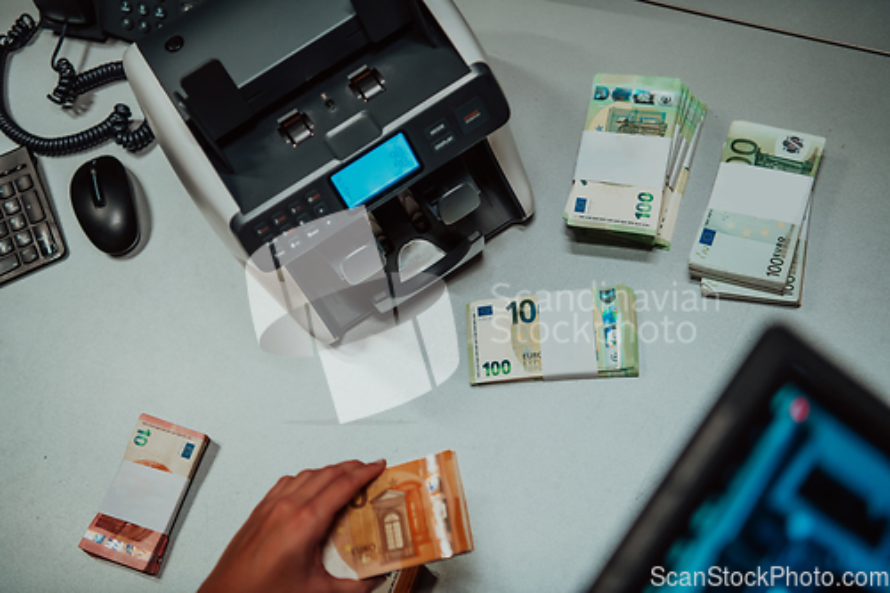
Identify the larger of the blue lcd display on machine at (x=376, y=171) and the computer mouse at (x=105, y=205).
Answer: The computer mouse
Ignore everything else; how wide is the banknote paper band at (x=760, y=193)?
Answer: ~4.3 cm
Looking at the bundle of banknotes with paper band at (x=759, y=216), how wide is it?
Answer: ~8.6 cm
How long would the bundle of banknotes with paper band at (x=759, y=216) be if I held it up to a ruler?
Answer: ~14.7 cm
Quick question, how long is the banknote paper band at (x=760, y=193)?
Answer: ~8.1 cm
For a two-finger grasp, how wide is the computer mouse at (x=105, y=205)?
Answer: ~5.6 cm
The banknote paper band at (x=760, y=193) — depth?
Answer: ~73.7 cm
